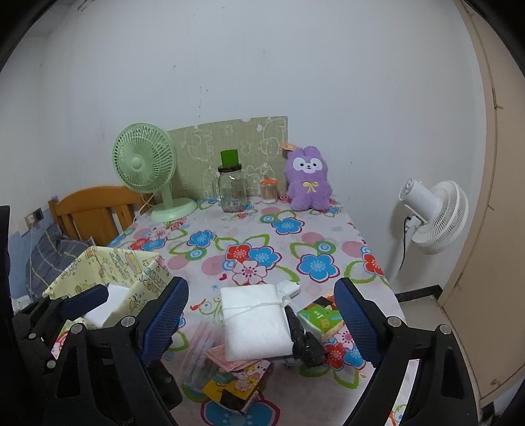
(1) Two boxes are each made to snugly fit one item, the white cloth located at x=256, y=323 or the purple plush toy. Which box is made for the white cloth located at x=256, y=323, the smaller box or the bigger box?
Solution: The smaller box
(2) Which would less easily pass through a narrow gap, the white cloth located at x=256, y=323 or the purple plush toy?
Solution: The purple plush toy
